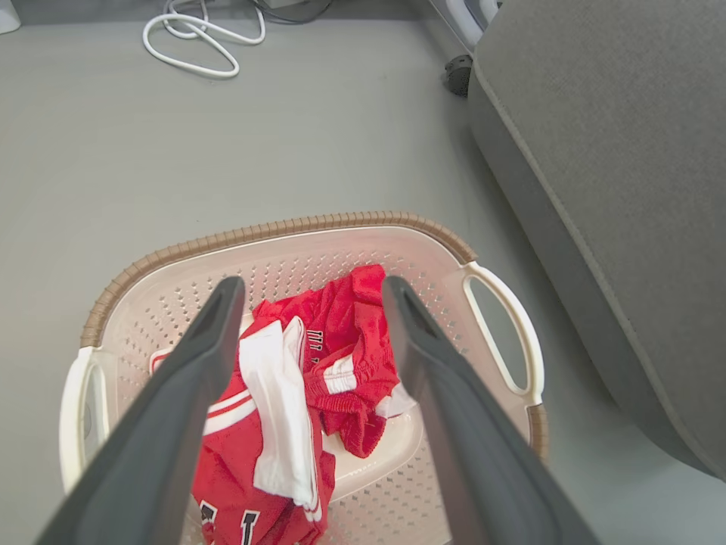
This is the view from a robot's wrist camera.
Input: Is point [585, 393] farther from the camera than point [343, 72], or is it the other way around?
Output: Point [343, 72]
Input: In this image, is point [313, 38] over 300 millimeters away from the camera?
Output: Yes
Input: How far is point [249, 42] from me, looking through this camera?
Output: 551 millimeters
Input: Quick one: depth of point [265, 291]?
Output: 338 millimeters
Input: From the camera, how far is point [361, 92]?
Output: 587 millimeters
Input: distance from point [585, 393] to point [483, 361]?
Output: 260 millimeters
